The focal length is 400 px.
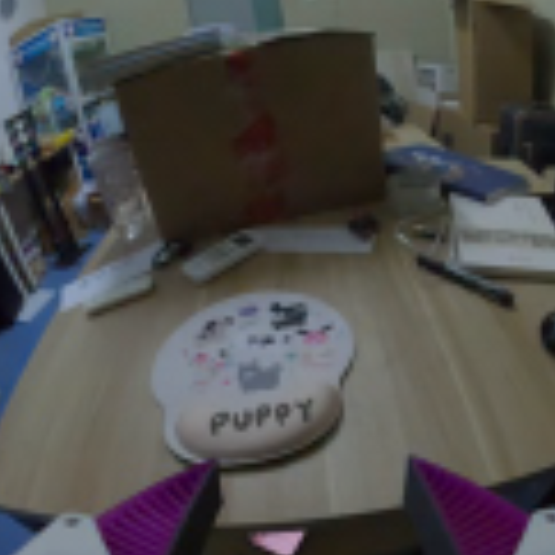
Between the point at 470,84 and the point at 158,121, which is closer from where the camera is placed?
the point at 158,121

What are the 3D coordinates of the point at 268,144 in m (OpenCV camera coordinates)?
(-0.017, -0.218, 0.631)

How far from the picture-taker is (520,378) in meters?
0.34

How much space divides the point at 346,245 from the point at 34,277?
2.54 metres

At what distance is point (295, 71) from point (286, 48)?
41mm

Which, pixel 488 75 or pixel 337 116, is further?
pixel 488 75

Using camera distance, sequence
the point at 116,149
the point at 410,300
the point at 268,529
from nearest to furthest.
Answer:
the point at 268,529 < the point at 410,300 < the point at 116,149

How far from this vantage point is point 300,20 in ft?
10.43

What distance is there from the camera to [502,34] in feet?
5.20

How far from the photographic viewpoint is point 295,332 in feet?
1.49

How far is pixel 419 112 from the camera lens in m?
2.66

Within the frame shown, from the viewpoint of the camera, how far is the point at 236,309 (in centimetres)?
51.1

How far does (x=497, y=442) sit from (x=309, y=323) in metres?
0.25

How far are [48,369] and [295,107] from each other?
0.54 meters

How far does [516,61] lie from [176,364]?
2266mm

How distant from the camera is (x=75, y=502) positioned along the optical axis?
30.9cm

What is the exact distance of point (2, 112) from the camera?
8.443 ft

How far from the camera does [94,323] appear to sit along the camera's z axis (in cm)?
56.1

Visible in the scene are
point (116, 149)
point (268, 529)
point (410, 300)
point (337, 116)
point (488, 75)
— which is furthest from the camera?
point (488, 75)

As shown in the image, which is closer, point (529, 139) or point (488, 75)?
point (529, 139)

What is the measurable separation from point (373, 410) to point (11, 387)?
6.212ft

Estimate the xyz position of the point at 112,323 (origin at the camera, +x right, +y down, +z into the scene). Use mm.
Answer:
(-243, 63, 553)

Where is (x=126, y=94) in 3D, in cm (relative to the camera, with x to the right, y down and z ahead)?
(-24.2, -29.4, 55.6)
